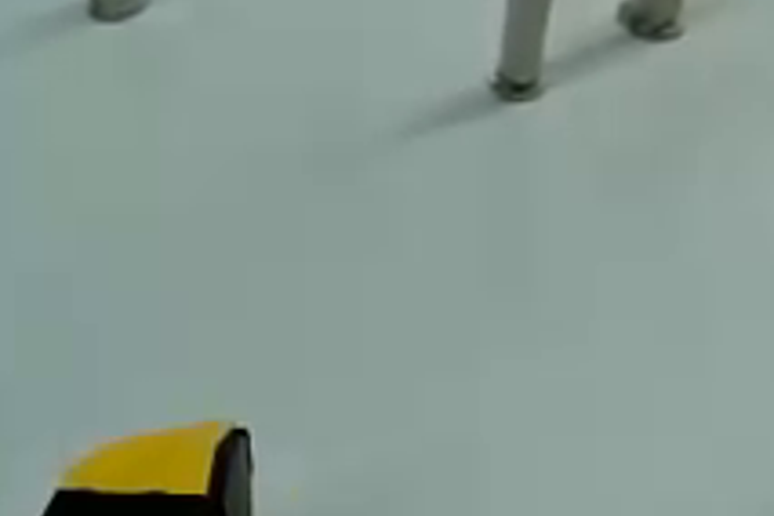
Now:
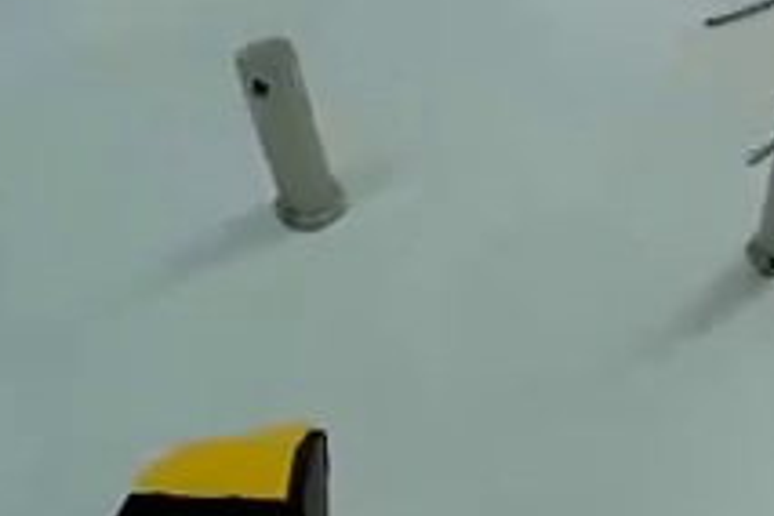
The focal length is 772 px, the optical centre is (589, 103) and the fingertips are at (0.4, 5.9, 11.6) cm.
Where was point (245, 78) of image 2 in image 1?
out of view
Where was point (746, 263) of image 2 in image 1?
[488, 88]
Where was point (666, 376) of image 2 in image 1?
[382, 168]
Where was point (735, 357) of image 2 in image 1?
[452, 162]
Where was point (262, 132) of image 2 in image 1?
out of view
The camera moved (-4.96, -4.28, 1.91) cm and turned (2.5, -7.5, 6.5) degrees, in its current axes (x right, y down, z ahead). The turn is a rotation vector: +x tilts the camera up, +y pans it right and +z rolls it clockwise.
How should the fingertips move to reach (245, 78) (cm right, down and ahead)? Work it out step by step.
Match in image 1: out of view, so can't triangulate
Depth by eye ≈ 21.1 cm
Right of the camera ≈ -10.1 cm
Down from the camera ≈ -0.8 cm
From the fingertips = (right, down, depth) - fingertips = (-10.1, -0.8, 21.1) - (0.4, 5.9, 11.6) = (-10.5, -6.7, 9.5) cm
Would the fingertips close on that exact spot? no
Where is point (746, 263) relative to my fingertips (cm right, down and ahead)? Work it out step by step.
Match in image 1: (488, 88)
Lens distortion: small
Corrected for the turn = (488, 88) rotated by (-2.5, 7.5, -6.5) degrees = (590, 127)
Shift in x = 590 - 746 = -156 px
Pixels from centre = 590 - 589 = 1 px
Depth = (focal length × move right - pixels from centre × move ahead) / shift = (772 × (-4.96) - 1 × 1.91) / (-156) = (-3829.12 - 1.91) / (-156) = -3831.03 / (-156) = 24.6 cm
Right of the camera ≈ 5.2 cm
Down from the camera ≈ 5.2 cm
From the fingertips = (right, down, depth) - fingertips = (5.2, 5.2, 24.6) - (0.4, 5.9, 11.6) = (4.8, -0.7, 13.0) cm
Would the fingertips close on that exact spot? no
